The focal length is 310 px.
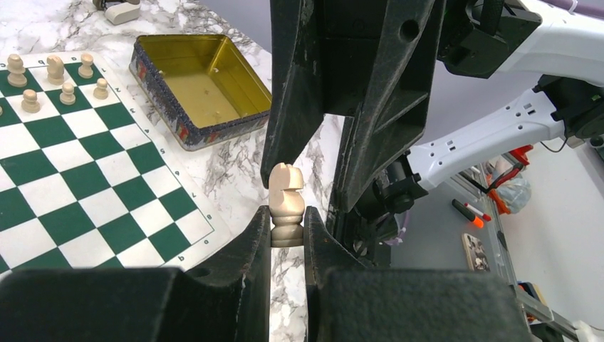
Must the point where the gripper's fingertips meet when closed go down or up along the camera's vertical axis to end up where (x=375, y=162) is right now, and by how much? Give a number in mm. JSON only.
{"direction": "up", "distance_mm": 25}

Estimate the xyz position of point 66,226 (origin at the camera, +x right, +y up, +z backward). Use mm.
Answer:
(-250, -55, -319)

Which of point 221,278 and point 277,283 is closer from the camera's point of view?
point 221,278

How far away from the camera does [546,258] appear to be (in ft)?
6.626

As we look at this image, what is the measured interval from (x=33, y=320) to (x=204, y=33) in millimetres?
663

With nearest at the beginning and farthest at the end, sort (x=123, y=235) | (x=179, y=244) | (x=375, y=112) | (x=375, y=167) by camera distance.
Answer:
(x=375, y=112) < (x=375, y=167) < (x=123, y=235) < (x=179, y=244)

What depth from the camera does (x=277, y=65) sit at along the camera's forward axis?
153 mm

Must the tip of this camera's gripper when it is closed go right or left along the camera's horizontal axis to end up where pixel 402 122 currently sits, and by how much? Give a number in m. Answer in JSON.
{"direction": "right", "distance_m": 0.062}

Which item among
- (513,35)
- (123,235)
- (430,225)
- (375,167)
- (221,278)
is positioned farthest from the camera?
(430,225)

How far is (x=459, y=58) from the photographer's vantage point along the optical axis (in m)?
0.239

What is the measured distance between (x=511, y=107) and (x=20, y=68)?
0.609m

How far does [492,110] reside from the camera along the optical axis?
0.742m

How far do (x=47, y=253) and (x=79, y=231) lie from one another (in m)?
0.033

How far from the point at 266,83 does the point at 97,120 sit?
325 millimetres

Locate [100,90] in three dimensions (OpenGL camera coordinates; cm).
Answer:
(-27.2, 11.1, -40.5)

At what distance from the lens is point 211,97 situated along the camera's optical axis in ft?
1.720

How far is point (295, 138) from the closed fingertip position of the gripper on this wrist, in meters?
0.041

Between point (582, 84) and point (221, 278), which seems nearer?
point (221, 278)

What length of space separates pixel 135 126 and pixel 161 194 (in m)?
0.106

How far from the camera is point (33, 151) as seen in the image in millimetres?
336

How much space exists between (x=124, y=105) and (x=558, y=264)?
251.4 cm

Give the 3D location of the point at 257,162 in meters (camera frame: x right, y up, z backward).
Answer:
(-0.079, 0.021, -0.516)

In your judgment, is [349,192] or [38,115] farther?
[38,115]

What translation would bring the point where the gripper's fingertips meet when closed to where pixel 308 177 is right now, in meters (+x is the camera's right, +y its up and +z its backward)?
(0.014, 0.013, -0.419)

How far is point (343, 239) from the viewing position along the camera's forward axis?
53.0cm

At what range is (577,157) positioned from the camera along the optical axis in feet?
7.144

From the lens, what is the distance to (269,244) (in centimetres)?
10.1
